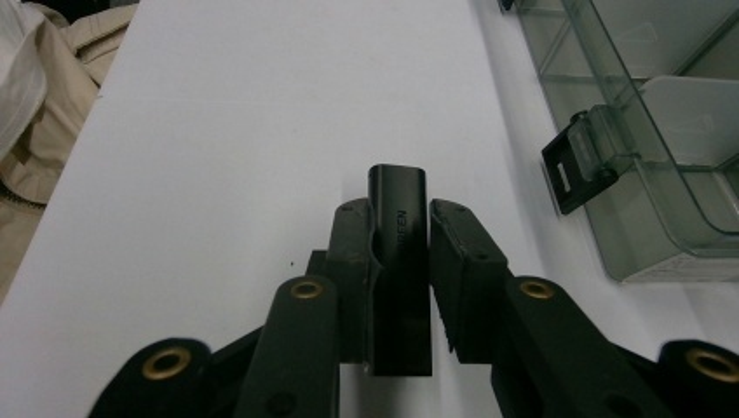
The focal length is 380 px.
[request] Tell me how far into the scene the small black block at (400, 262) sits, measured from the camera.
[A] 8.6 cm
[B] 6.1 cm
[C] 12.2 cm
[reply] A
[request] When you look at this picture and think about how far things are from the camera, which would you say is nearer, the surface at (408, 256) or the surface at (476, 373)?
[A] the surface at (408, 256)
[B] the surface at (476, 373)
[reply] A
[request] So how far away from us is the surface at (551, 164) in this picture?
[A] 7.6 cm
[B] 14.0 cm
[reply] B
